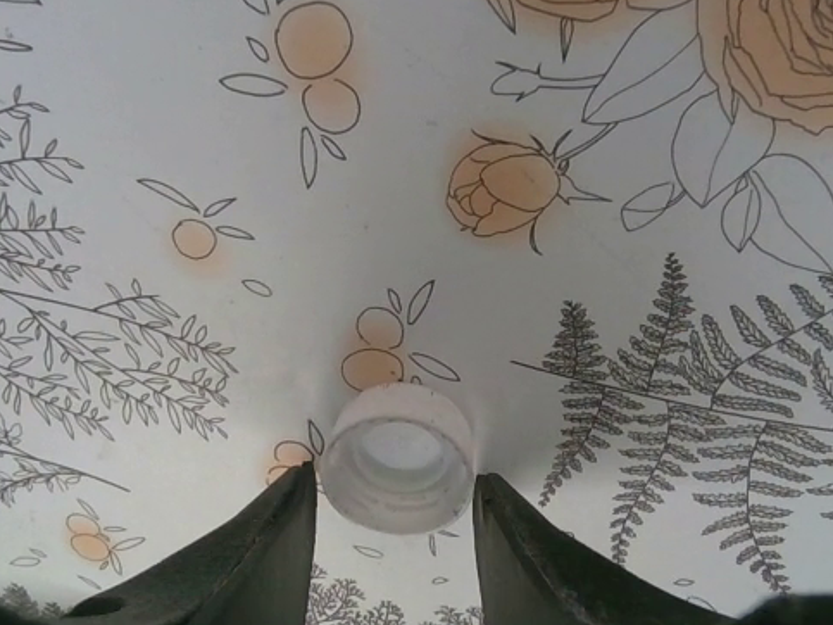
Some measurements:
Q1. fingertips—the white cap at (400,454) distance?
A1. 0.9 cm

